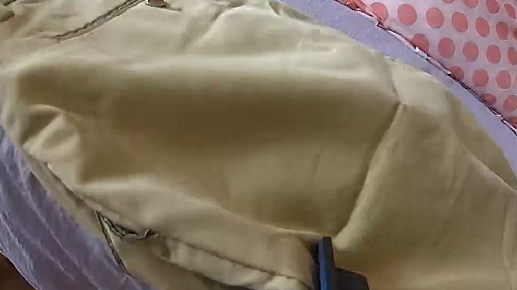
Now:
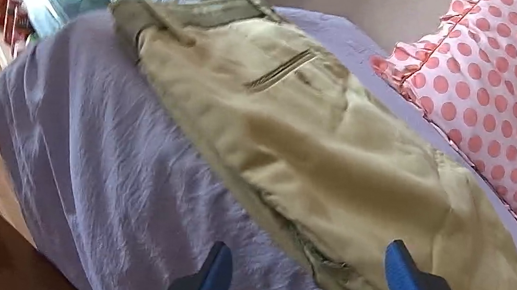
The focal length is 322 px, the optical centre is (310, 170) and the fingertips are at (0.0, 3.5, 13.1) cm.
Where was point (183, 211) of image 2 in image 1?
[26, 199]
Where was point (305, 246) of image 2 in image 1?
[103, 220]
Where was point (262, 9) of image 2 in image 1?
out of view
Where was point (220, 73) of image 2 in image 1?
[29, 36]
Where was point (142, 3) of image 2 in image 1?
out of view
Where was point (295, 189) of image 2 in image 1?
[73, 147]
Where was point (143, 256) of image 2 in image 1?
[36, 250]
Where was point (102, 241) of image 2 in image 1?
[6, 242]
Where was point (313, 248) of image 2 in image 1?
[108, 220]
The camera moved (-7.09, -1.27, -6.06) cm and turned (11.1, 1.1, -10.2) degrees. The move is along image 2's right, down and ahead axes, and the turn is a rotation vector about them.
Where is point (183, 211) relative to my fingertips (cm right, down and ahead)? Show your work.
Same point in image 1: (26, 199)
Lens distortion: too large to triangulate
Depth: about 16.2 cm
Right of the camera: about -6.8 cm
Down from the camera: about 2.2 cm
From the fingertips = (right, down, depth) - fingertips = (-6.8, 2.2, 16.2) - (0.0, 3.5, 13.1) = (-6.8, -1.3, 3.1) cm
Is that point where the fingertips would close? no
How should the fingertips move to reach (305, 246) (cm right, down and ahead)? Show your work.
Same point in image 1: (103, 220)
Lens distortion: too large to triangulate
Depth: about 14.1 cm
Right of the camera = (x - centre x) * depth / focal length = (305 - 310) * 14.1 / 322 = -0.2 cm
Down from the camera = (y - centre y) * depth / focal length = (246 - 170) * 14.1 / 322 = 3.3 cm
From the fingertips = (right, down, depth) - fingertips = (-0.2, 3.3, 14.1) - (0.0, 3.5, 13.1) = (-0.2, -0.2, 1.0) cm
Is that point where the fingertips would close? maybe
